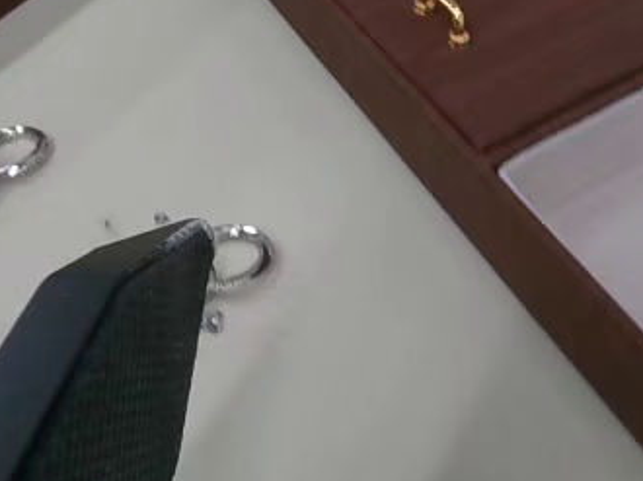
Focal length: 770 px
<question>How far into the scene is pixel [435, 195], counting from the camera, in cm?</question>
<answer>About 17.9 cm from the camera.</answer>
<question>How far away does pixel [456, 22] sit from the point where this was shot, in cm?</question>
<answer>The depth is 17.1 cm.</answer>
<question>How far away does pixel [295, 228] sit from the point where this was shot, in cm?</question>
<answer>It's roughly 18.2 cm from the lens.</answer>
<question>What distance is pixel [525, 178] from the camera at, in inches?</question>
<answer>Roughly 6.1 in.</answer>
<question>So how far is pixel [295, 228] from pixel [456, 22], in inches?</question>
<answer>About 2.4 in.</answer>
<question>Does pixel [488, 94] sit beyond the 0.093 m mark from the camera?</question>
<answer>Yes.</answer>
